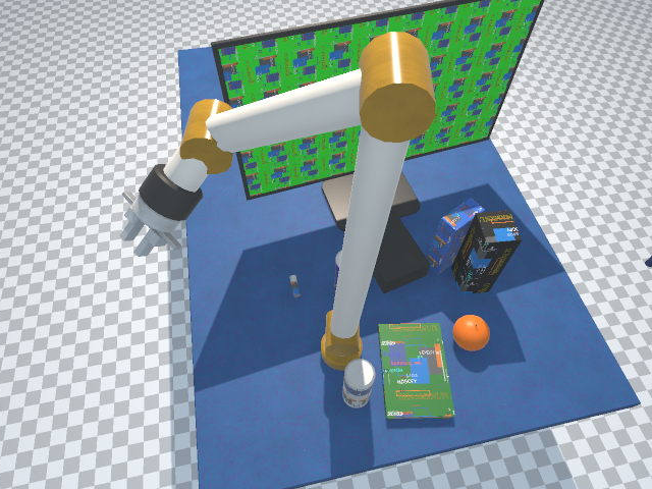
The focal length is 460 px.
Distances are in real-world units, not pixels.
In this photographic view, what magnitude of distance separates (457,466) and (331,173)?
0.976 metres

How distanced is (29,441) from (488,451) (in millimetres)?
1409

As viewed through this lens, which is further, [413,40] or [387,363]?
[387,363]

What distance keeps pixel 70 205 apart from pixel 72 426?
91.7cm

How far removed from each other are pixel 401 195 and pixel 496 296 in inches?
13.36

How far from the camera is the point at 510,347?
941 mm

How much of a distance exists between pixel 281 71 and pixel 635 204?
1814 millimetres

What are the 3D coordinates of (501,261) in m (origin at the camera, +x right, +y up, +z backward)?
(0.350, -0.033, -0.900)

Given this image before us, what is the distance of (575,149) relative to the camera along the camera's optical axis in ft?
6.908

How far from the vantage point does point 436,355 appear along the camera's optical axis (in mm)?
914

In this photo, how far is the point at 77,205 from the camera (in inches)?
75.68

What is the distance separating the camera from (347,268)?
623 mm

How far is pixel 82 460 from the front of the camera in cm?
138.5

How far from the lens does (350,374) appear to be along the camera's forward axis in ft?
2.549

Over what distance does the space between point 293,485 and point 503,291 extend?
593 mm

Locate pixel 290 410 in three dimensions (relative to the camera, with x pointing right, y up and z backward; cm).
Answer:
(-6.6, -31.7, -87.5)

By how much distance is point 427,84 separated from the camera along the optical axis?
365 mm

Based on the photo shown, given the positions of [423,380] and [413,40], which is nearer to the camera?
[413,40]

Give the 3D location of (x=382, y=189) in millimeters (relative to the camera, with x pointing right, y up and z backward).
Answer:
(60, 57, -476)

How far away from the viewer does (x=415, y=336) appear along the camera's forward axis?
3.069 feet
